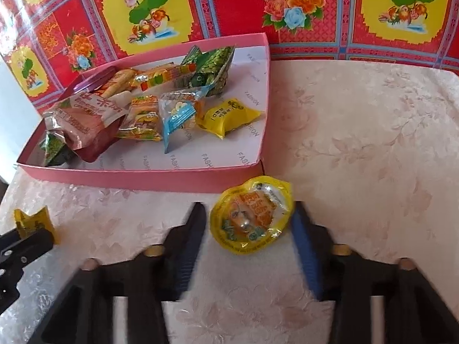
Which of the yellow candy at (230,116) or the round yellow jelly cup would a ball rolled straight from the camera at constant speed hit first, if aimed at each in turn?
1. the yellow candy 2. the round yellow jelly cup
2
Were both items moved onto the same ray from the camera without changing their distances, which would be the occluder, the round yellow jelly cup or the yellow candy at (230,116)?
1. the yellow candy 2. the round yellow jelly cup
2
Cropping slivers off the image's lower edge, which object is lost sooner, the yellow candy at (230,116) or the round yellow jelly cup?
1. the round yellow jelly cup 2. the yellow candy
1
